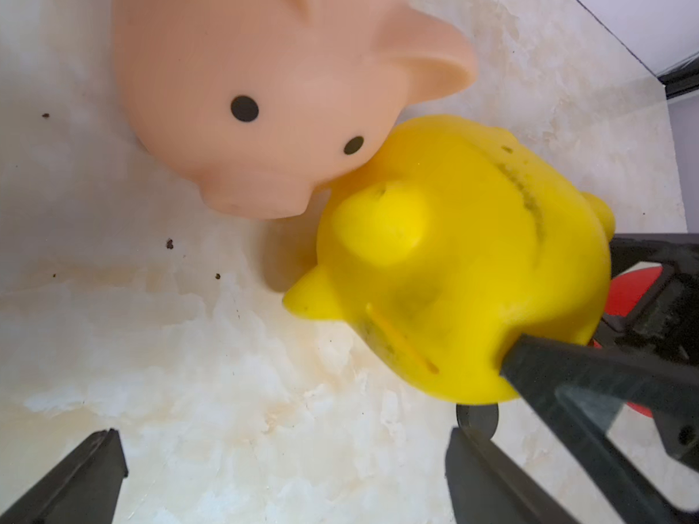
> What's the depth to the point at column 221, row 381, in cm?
approx. 16.6 centimeters
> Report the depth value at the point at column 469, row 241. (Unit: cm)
approx. 13.5 centimeters
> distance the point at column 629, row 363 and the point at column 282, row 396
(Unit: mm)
approx. 129 millimeters
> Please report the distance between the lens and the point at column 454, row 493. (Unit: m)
approx. 0.102 meters
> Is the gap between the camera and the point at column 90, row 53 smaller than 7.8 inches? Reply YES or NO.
YES
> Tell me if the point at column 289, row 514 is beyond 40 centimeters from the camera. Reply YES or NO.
NO
